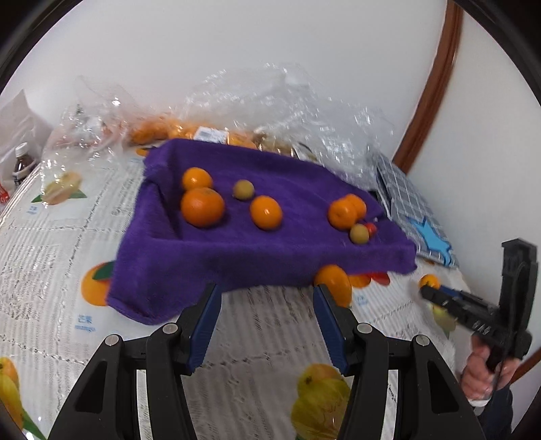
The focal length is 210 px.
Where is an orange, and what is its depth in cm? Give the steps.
Pixel: (202, 205)
Edge pixels: (180, 207), (225, 207)
Size in pixels = 225 − 180 = 45 px
Physical size ≈ 4.1 cm
Distance = focal length × physical size / size in pixels = 210 × 4.1 / 45 = 19.1 cm
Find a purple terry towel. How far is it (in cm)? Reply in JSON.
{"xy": [166, 259], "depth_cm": 12.0}
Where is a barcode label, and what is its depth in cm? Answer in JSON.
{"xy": [209, 135], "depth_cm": 32.9}
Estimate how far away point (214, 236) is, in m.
0.188
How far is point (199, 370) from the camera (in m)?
0.104
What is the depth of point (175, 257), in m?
0.123
